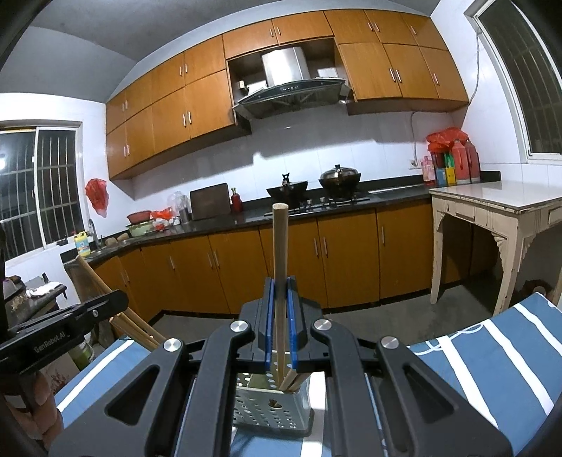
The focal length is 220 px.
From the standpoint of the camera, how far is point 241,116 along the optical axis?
161.7cm

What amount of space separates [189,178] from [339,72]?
5.760ft

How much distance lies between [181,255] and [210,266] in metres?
0.276

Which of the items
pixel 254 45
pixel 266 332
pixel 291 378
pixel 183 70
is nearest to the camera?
pixel 266 332

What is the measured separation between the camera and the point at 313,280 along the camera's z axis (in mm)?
1437

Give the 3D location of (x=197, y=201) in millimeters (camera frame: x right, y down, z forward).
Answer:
(-815, -258, 2013)

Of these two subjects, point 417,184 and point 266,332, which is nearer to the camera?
point 266,332

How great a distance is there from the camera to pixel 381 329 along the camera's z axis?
115.9cm

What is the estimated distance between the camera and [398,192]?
1.430 m

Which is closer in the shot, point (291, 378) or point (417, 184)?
point (291, 378)

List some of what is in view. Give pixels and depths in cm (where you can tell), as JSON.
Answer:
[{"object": "perforated holder", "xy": [270, 403], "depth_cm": 18.7}, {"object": "white worn side table", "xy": [492, 208]}, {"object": "lighter wooden handle", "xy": [281, 253], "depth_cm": 10.2}]

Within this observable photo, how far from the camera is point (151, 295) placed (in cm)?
168.7

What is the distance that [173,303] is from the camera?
1.719 meters

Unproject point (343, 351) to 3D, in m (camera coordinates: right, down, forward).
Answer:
(0.021, 0.041, 0.062)

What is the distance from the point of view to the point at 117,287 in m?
1.312

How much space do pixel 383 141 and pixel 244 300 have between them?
177.0 cm

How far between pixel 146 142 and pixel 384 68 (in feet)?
7.096

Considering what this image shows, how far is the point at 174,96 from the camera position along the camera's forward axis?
150.3 cm
